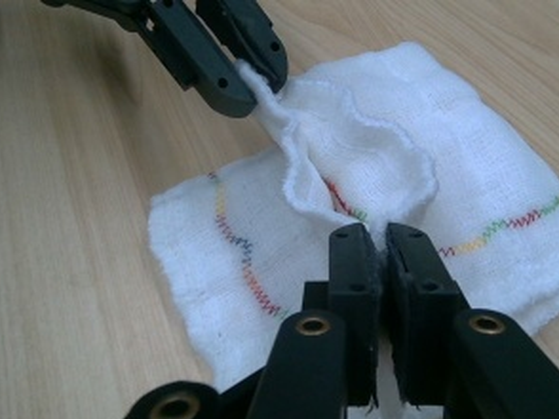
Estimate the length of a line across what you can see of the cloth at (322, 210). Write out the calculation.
True span ≈ 16.2 cm
Endpoints: (150, 242), (548, 169)
Apparent span = √((548 - 150)² + (242 - 169)²) = 405 px
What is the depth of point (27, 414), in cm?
13.9
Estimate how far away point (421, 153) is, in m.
0.11
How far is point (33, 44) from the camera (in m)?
0.24
